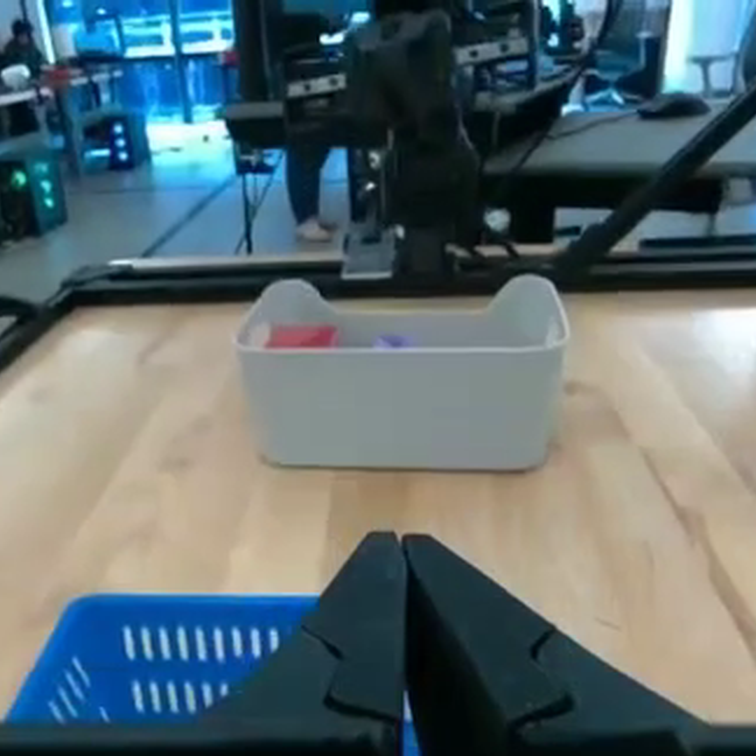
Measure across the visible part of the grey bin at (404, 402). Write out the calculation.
Real size ≈ 18.4 cm
Opposite edges: (241, 373), (563, 373)
Size in pixels = 563 - 241 = 322 px
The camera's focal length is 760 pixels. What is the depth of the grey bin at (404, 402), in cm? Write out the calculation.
Distance = focal length · real size / size in pixels = 760 · 18.4 / 322 = 43.4 cm
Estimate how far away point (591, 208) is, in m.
1.021
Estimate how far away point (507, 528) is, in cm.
41.5
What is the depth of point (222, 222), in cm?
362.9
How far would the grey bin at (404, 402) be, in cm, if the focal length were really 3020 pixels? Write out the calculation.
Distance = focal length · real size / size in pixels = 3020 · 18.4 / 322 = 172.6 cm
